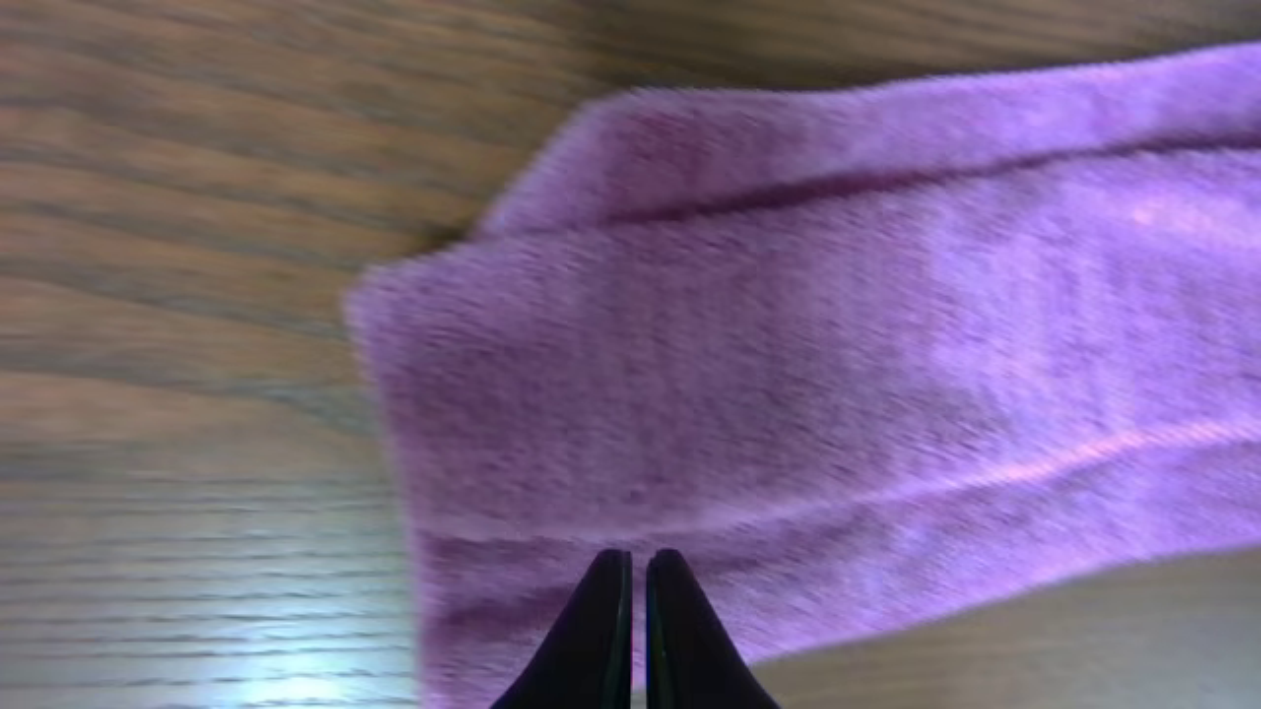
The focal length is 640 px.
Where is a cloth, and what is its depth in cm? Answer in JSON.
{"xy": [830, 341], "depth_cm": 14.7}
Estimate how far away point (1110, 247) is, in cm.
15.9
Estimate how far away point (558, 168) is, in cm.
13.9
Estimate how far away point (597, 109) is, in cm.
14.2
